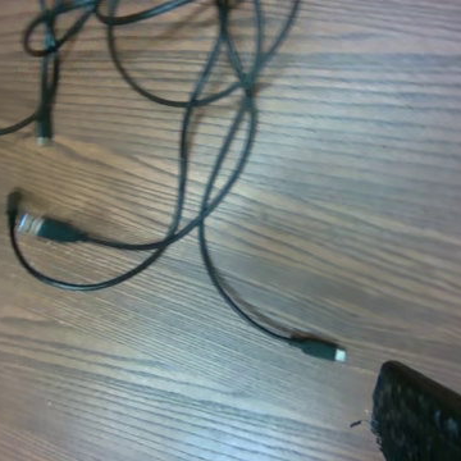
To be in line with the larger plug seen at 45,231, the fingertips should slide 12 cm to the left.
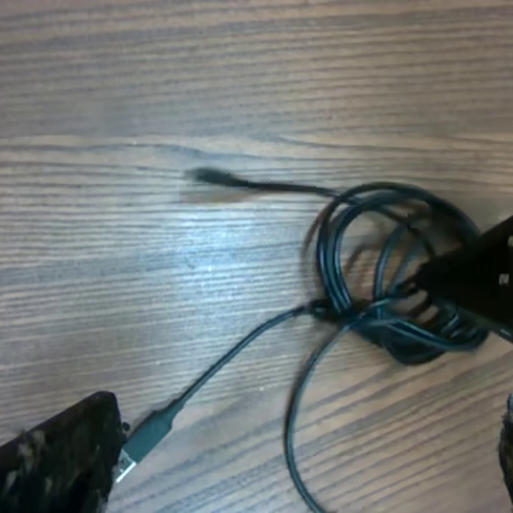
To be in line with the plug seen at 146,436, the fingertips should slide 10 cm to the left.
